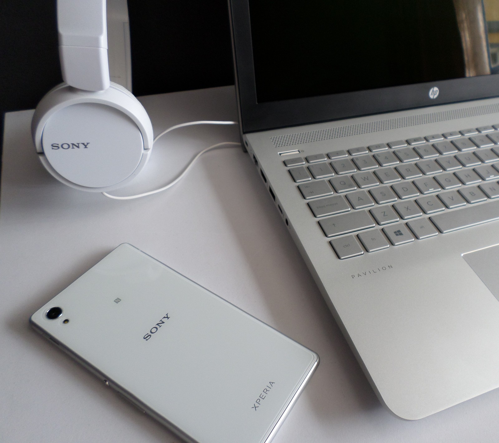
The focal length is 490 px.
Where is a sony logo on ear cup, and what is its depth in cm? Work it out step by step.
Location: (70, 145)
Opposite edges: (51, 146), (89, 144)
Apparent size = sqrt((89 - 51)^2 + (146 - 144)^2) = 38 px
Real size ≈ 2.5 cm
Depth = focal length * real size / apparent size = 490 * 2.5 / 38 = 32.2 cm
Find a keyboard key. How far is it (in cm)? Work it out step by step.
Location: (346, 223)
Opposite edges: (321, 227), (371, 219)
Apparent size = sqrt((371 - 321)^2 + (227 - 219)^2) = 51 px
Real size ≈ 3.5 cm
Depth = focal length * real size / apparent size = 490 * 3.5 / 51 = 33.6 cm
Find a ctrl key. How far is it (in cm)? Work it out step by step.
Location: (346, 247)
Opposite edges: (329, 242), (363, 251)
Apparent size = sqrt((363 - 329)^2 + (251 - 242)^2) = 35 px
Real size ≈ 2.3 cm
Depth = focal length * real size / apparent size = 490 * 2.3 / 35 = 32.2 cm
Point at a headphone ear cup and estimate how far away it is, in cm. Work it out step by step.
Location: (92, 136)
Opposite edges: (32, 122), (150, 150)
Apparent size = sqrt((150 - 32)^2 + (150 - 122)^2) = 121 px
Real size ≈ 8.2 cm
Depth = focal length * real size / apparent size = 490 * 8.2 / 121 = 33.2 cm
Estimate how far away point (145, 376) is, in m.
0.263
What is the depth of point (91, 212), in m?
0.358
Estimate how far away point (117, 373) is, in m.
0.265
